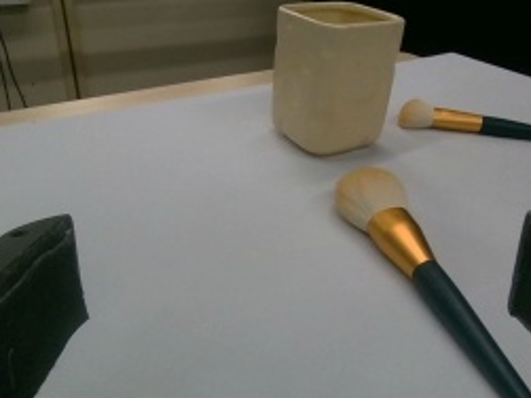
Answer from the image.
**Which of the copper ferrule at <394, 231> or the cup at <337, 37> survives longer if the picture is cropped upward from its bottom?**
The cup.

**If a curtain were drawn across the photo starting from the left edge, would the copper ferrule at <394, 231> be hidden before the centre is?**
No.

**Would turning the camera to the left make the copper ferrule at <394, 231> drift toward the edge of the frame?**
Yes.

**Would a sleeve tailored to the cup at <337, 37> be too loose on the copper ferrule at <394, 231>?**
Yes.

